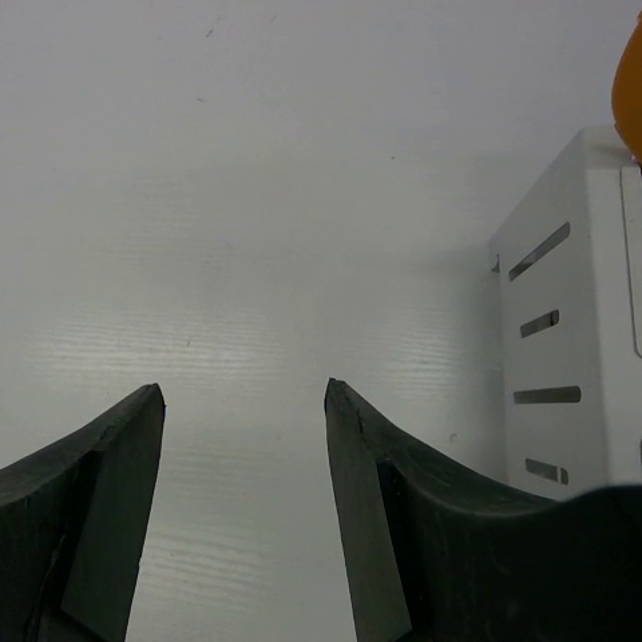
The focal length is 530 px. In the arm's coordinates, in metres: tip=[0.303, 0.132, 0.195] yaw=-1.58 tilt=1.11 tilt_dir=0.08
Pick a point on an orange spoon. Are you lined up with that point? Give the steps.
Orange spoon: at (638, 106)
Going straight down, the gripper lands at: (306, 421)
Error right in the picture: about 0.117 m
Error up in the picture: about 0.081 m
Picture right, in the arm's axes = (cos(yaw), sin(yaw)) = (cos(-1.58), sin(-1.58)) = (-0.009, -1.000)
Picture up, in the arm's axes = (-sin(yaw), cos(yaw)) = (1.000, -0.009)
Move = error right * picture right + error up * picture up = 0.117 * (-0.009, -1.000) + 0.081 * (1.000, -0.009) = (0.080, -0.118) m
Goal = tip + move = (0.303, 0.132) + (0.080, -0.118) = (0.383, 0.014) m
Length of the move = sqrt(0.080^2 + (-0.118)^2) = 0.143 m
Lined up (within 0.02 m)? 0.143 >= 0.02, so no
